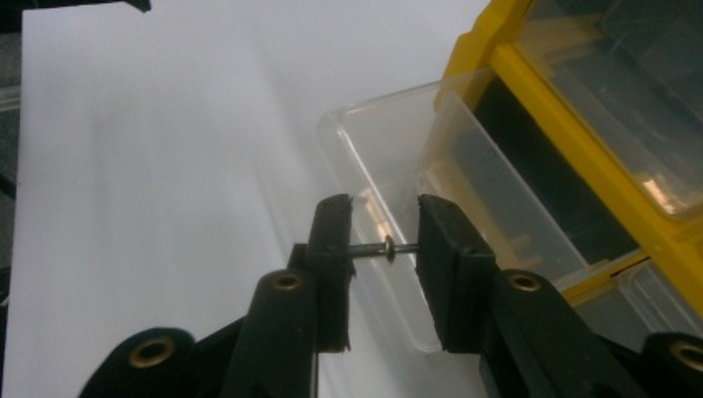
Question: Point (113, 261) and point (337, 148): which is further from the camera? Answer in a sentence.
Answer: Point (113, 261) is the farther one.

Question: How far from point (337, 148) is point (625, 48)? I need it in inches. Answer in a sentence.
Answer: I'd say 5.0in.

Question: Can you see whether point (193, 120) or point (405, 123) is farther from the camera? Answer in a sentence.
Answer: I'd go with point (193, 120).

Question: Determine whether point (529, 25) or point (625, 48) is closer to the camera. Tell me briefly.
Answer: Should be point (625, 48).

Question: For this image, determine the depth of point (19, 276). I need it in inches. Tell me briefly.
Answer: Estimated at 8.7in.

